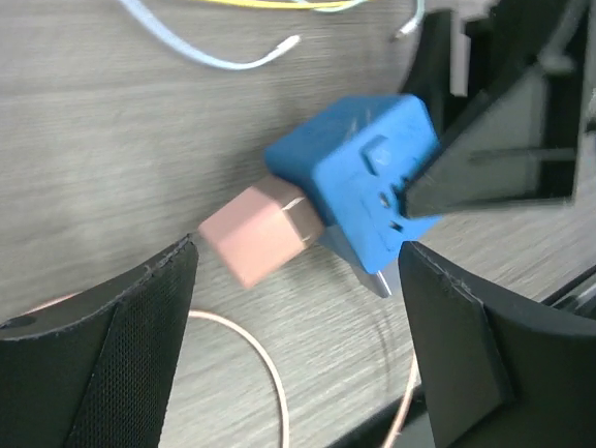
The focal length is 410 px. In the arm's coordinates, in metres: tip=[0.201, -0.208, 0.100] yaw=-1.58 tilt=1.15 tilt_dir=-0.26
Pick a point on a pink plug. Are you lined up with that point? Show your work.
Pink plug: at (257, 232)
Spot straight below the gripper: (277, 255)
Error right in the image ≈ -0.009 m
Error up in the image ≈ 0.009 m
Image right, in the arm's axes = (cos(yaw), sin(yaw)) = (cos(-1.58), sin(-1.58)) = (-0.009, -1.000)
Image up, in the arm's axes = (-sin(yaw), cos(yaw)) = (1.000, -0.009)
Move = error right × image right + error up × image up = -0.009 × (-0.009, -1.000) + 0.009 × (1.000, -0.009) = (0.009, 0.009) m
New position = tip + move = (0.201, -0.208) + (0.009, 0.009) = (0.210, -0.199) m
Distance to move = √(0.009² + 0.009²) = 0.013 m
Lined up (within 0.02 m)? 0.013 < 0.02, so yes
